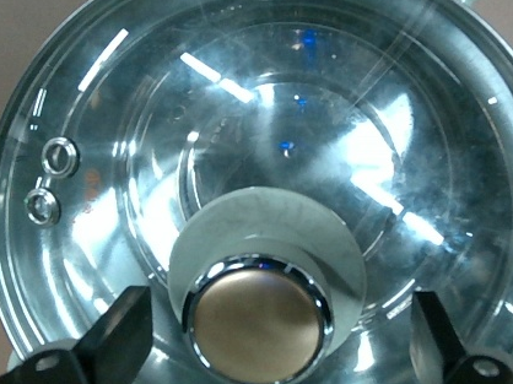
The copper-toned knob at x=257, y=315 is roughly 3.9 cm across.
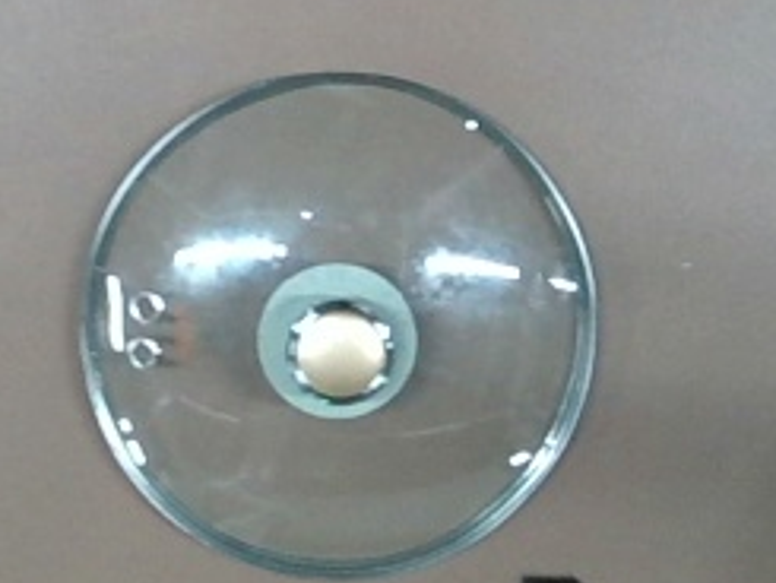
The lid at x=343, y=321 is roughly 24.1 cm across.
